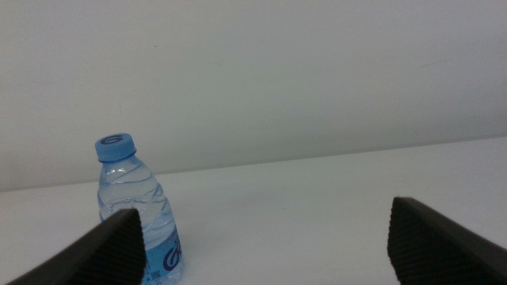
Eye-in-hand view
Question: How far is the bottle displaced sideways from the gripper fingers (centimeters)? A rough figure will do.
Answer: Roughly 12 centimeters to the left for the bottle.

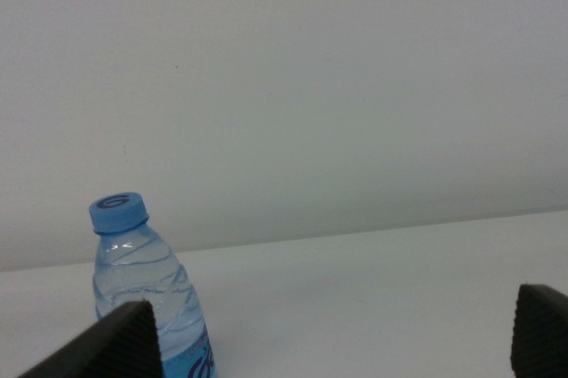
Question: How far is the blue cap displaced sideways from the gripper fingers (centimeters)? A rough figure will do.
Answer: Roughly 13 centimeters to the left for the blue cap.

